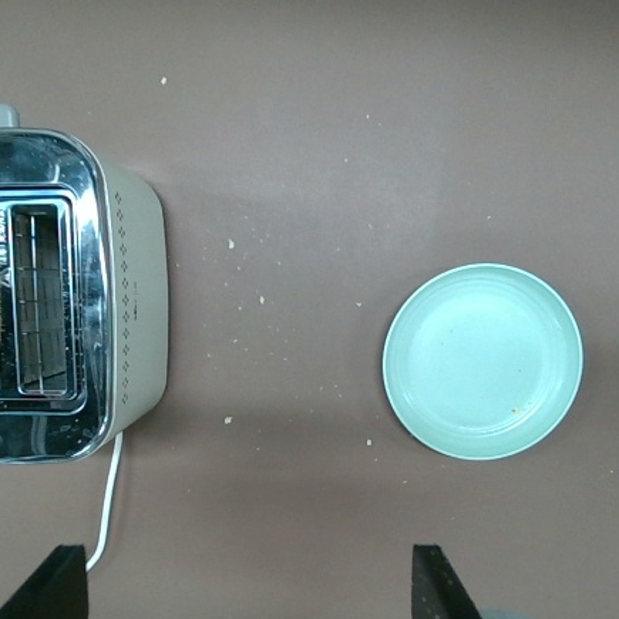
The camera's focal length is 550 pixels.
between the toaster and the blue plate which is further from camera I'd go with the blue plate.
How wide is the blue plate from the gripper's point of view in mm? Roughly 199 millimeters.
